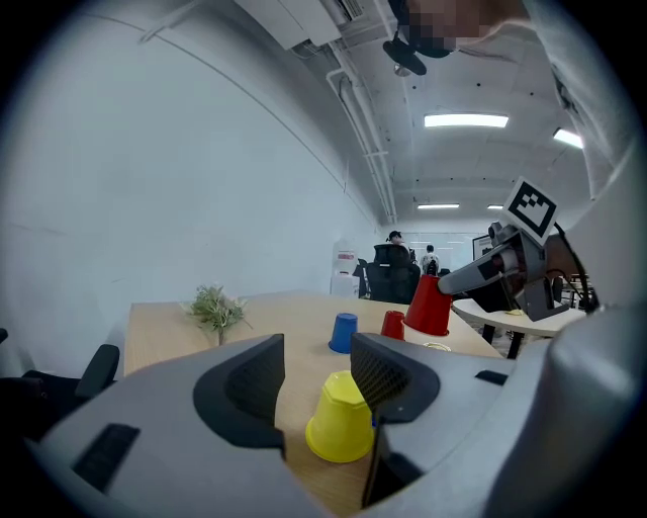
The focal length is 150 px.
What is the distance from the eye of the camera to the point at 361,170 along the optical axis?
10.254 ft

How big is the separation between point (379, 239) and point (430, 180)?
8.324ft

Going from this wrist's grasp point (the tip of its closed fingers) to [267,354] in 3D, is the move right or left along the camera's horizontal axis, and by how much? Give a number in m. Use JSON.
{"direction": "left", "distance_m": 0.043}

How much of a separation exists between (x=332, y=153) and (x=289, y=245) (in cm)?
157.5

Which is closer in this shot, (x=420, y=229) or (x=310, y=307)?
(x=310, y=307)

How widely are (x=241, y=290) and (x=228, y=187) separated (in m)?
0.602

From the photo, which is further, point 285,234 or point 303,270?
point 303,270

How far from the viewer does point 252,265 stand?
906 millimetres

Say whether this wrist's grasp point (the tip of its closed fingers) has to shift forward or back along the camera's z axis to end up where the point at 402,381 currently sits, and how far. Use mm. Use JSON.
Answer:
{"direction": "back", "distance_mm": 51}

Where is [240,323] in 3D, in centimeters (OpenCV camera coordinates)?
(-24.0, 19.2, 40.2)

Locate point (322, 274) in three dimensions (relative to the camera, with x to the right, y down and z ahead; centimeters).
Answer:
(2.2, 18.4, 171.5)

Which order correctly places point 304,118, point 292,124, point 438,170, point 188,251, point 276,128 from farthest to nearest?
1. point 438,170
2. point 304,118
3. point 292,124
4. point 276,128
5. point 188,251

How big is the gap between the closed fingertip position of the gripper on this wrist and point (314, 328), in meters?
0.360

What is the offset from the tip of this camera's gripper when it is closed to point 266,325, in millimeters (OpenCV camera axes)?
(-171, 146, 309)

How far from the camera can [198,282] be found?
61.9 centimetres

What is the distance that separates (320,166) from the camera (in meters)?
1.619

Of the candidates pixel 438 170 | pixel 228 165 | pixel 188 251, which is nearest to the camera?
pixel 188 251

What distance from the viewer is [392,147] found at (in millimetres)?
2868

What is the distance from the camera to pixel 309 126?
55.16 inches

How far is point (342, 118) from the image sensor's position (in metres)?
2.015

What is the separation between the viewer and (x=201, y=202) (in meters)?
0.618

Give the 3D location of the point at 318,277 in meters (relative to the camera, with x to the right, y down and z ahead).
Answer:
(-0.022, 0.207, 1.627)

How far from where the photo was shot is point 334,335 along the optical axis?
0.322 m

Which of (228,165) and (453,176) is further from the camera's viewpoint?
(453,176)

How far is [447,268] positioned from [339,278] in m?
4.670

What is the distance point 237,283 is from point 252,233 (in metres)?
0.322

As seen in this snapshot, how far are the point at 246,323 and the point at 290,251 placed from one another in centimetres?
85.5
